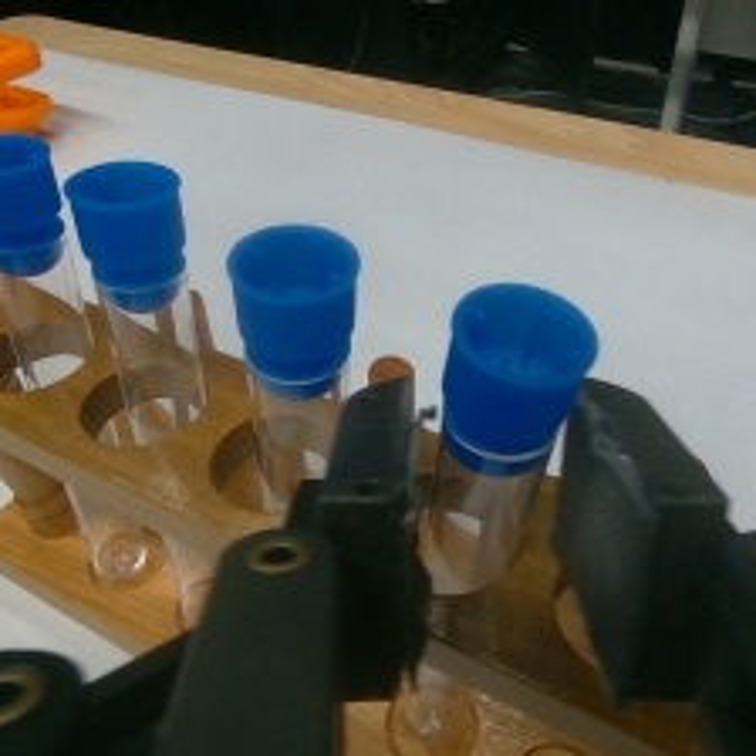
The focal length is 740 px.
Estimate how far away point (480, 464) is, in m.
0.079
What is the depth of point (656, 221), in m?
0.333
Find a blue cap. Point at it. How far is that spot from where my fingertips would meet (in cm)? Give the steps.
Where the fingertips would meet: at (474, 446), depth ≈ 11.2 cm
Blue cap: at (123, 194), depth ≈ 11.0 cm
Ahead = object depth - fingertip depth = 11.0 - 11.2 = -0.2 cm
Right of the fingertips ≈ -5.3 cm
Down from the fingertips ≈ -3.8 cm
Straight-line distance = √(ahead² + right² + down²) = √((-0.2)² + (-5.3)² + (-3.8)²) = 6.5 cm
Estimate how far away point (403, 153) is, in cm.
38.6
